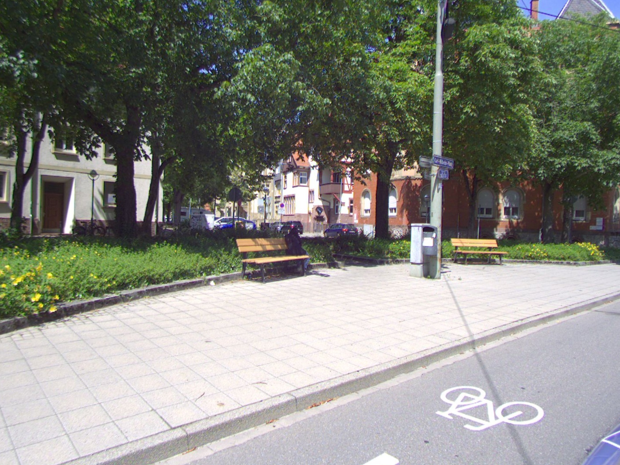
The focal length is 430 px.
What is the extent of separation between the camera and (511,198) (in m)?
37.1

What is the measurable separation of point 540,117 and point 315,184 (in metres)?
39.6

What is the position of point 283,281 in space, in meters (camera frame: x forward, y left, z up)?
(8.87, 0.55, -0.96)

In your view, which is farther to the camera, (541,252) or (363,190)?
(363,190)

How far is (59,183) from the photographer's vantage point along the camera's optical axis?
986 inches

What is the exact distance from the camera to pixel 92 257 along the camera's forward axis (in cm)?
679

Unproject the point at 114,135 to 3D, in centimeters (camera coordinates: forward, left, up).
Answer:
(1120, 528, 254)

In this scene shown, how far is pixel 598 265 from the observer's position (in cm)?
1679

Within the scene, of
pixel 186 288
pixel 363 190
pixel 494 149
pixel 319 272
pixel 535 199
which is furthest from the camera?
pixel 363 190

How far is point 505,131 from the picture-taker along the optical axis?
16.3m

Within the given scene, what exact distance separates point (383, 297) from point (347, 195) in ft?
159

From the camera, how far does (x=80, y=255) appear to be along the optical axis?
7.05 meters

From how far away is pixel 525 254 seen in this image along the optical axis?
1708 cm

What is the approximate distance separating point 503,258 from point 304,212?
46.0m

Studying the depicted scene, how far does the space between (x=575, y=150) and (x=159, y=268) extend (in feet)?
62.6

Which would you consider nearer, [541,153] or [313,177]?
[541,153]

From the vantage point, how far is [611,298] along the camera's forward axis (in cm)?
1017

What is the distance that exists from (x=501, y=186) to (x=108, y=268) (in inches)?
1422

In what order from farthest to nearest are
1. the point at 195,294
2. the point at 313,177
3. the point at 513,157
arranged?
the point at 313,177 > the point at 513,157 > the point at 195,294

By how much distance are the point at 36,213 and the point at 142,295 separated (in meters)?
21.6

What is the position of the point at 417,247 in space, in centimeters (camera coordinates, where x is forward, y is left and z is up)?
(1132, -271, -37)

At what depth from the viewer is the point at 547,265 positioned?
15855 millimetres

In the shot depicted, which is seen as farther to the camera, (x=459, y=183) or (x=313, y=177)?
(x=313, y=177)
